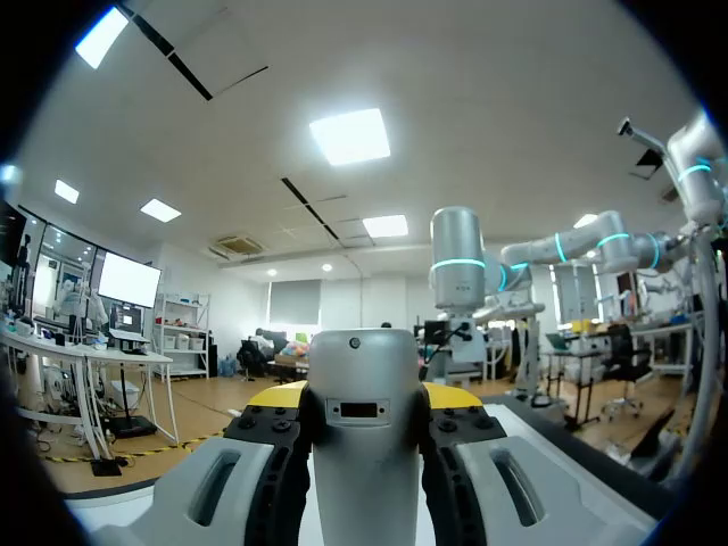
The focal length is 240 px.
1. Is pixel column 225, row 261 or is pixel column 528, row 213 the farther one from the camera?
Pixel column 225, row 261.
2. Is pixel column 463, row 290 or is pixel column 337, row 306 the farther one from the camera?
Pixel column 337, row 306.
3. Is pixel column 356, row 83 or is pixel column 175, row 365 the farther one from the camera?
Pixel column 175, row 365.
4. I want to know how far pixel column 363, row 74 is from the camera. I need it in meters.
Approx. 1.23 m.
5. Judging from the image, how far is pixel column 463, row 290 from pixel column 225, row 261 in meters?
Approx. 5.55 m.
